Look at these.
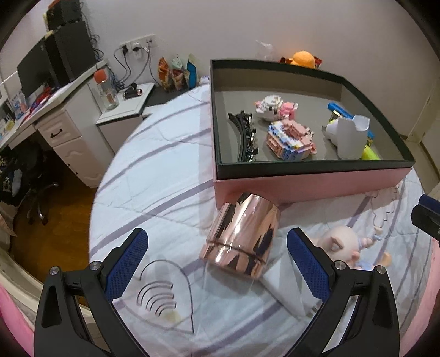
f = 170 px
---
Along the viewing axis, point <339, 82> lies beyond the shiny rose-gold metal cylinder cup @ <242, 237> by 143mm.
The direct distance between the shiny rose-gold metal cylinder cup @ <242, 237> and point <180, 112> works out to 208mm.
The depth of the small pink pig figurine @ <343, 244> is 91mm.
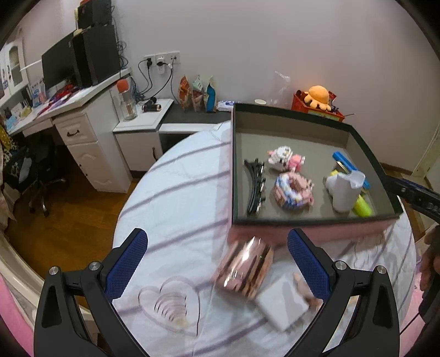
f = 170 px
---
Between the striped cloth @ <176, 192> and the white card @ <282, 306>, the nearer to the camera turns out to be the white card.
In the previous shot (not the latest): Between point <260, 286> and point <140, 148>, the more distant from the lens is point <140, 148>.
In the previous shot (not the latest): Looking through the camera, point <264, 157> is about 178mm away.
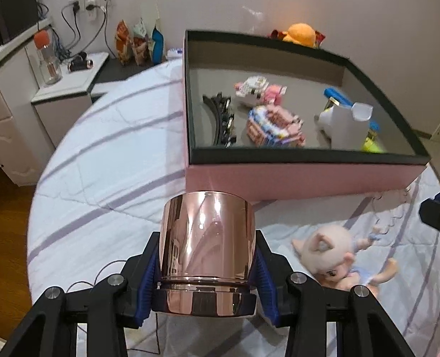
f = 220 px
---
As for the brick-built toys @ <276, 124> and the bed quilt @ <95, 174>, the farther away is the brick-built toys.
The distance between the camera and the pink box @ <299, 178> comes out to 159mm.
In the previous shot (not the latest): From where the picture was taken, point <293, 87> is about 942mm away.
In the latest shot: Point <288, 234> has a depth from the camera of 164mm.
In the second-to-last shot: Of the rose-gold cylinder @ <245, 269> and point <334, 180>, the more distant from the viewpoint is point <334, 180>.
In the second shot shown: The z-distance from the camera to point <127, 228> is 190mm.
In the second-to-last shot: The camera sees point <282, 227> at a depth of 147mm.
